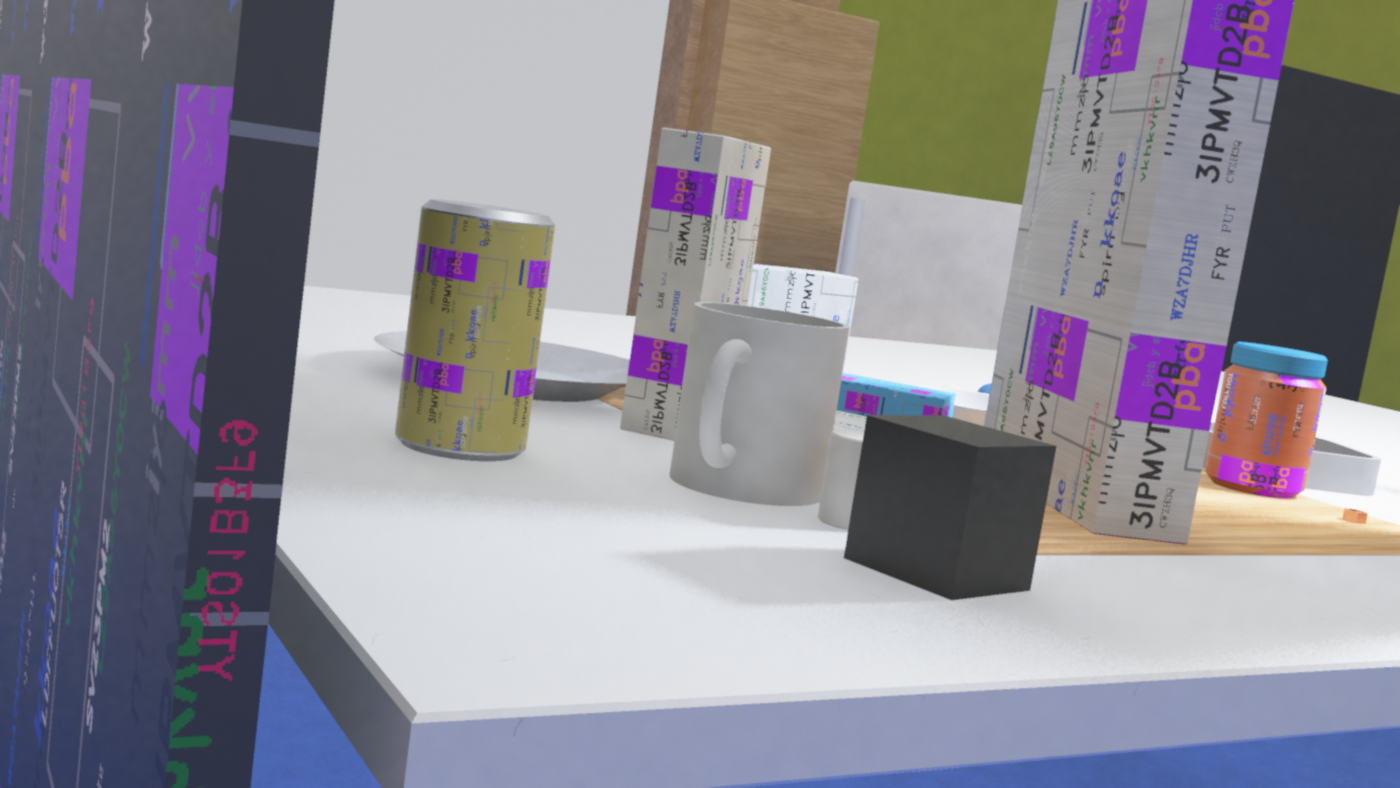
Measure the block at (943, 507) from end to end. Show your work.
Actual size ≈ 7.8 cm
Endpoints: (854, 491), (1041, 525)
Size in pixels = √((1041 − 854)² + (525 − 491)²) = 190 px
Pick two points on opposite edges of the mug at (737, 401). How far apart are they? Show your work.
Actual size ≈ 7.6 cm
Endpoints: (681, 393), (834, 417)
Size in pixels = √((834 − 681)² + (417 − 393)²) = 155 px
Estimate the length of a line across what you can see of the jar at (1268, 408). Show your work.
Actual size ≈ 9.6 cm
Endpoints: (1252, 493), (1281, 348)
Size in pixels = √((1281 − 1252)² + (493 − 348)²) = 148 px
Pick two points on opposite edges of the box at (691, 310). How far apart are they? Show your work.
Actual size ≈ 17.6 cm
Endpoints: (673, 440), (716, 135)
Size in pixels = √((716 − 673)² + (440 − 135)²) = 308 px
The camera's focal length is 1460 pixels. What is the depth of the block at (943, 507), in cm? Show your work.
Distance = focal length × actual size ÷ size in pixels = 1460 × 7.8 ÷ 190 = 59.9 cm
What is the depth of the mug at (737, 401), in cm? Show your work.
Distance = focal length × actual size ÷ size in pixels = 1460 × 7.6 ÷ 155 = 71.6 cm
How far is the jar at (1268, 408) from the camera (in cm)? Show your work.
Distance = focal length × actual size ÷ size in pixels = 1460 × 9.6 ÷ 148 = 94.7 cm
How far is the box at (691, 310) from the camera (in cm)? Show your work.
Distance = focal length × actual size ÷ size in pixels = 1460 × 17.6 ÷ 308 = 83.4 cm
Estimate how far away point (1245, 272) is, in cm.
303.7
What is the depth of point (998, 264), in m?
2.580
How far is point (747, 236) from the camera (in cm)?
89.0
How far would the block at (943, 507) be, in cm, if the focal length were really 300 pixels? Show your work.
Distance = focal length × actual size ÷ size in pixels = 300 × 7.8 ÷ 190 = 12.3 cm
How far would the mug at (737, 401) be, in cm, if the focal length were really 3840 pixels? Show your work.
Distance = focal length × actual size ÷ size in pixels = 3840 × 7.6 ÷ 155 = 188.3 cm
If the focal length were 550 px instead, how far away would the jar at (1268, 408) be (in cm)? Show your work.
Distance = focal length × actual size ÷ size in pixels = 550 × 9.6 ÷ 148 = 35.7 cm
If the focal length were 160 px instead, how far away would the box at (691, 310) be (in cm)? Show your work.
Distance = focal length × actual size ÷ size in pixels = 160 × 17.6 ÷ 308 = 9.1 cm
